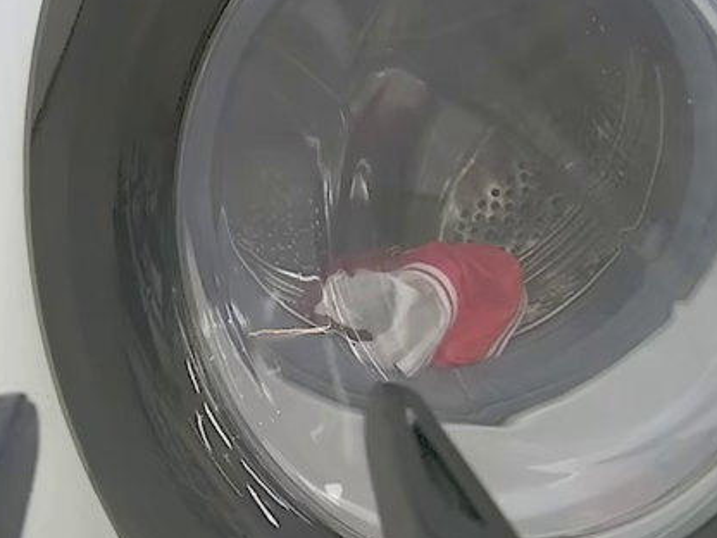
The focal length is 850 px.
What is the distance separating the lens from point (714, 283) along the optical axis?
0.504 metres

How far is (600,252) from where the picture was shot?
529mm

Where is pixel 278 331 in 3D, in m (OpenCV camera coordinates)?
(-0.051, 0.040, 0.530)

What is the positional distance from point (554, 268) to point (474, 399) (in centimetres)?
9.6

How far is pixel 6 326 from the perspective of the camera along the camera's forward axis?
48.0 cm

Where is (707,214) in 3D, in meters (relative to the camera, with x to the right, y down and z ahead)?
(0.190, -0.030, 0.496)

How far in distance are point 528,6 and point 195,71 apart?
7.02 inches

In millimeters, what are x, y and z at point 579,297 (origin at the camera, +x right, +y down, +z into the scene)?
(133, 18, 540)

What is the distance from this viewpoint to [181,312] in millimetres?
468

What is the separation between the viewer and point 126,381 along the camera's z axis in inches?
17.54

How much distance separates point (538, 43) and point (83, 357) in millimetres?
300

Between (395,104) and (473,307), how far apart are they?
0.475 feet

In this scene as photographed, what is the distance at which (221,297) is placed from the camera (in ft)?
1.619

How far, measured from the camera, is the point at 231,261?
1.634 feet

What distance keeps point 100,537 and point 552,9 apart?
426mm

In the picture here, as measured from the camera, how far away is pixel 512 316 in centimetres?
55.8

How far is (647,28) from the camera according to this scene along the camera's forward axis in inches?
17.65
